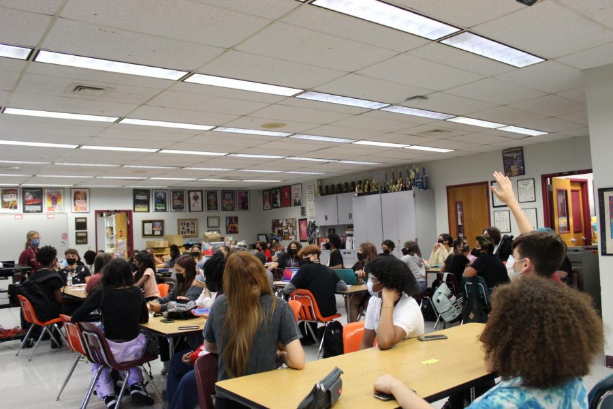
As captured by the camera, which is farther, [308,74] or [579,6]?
[308,74]

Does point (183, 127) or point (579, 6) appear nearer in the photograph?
point (579, 6)

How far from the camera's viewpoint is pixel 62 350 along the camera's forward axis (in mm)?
6730

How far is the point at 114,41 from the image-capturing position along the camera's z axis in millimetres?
3633

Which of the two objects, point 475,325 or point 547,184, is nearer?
point 475,325

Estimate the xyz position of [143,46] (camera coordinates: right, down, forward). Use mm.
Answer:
(-1244, -1202, 3766)

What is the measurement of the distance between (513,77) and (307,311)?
11.0 feet

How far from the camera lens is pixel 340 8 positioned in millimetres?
3287

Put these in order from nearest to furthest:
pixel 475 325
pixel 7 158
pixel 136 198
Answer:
pixel 475 325 → pixel 7 158 → pixel 136 198

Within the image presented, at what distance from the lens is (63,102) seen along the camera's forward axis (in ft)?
16.9

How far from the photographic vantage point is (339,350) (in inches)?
201

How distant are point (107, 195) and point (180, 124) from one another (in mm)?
8663

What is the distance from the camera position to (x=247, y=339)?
8.31ft

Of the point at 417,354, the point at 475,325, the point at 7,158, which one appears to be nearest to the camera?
the point at 417,354

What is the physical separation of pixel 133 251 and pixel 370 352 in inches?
487

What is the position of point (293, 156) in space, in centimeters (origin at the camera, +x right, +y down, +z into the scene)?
(-24, -93, 955)

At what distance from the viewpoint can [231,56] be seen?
4.06 m

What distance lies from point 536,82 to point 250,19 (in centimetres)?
334

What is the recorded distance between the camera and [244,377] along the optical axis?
7.57ft

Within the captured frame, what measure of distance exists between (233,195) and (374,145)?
8427 mm

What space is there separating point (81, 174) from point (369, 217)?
260 inches

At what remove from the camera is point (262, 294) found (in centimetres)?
266

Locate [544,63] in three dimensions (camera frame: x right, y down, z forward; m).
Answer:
(2.22, -1.32, 4.61)
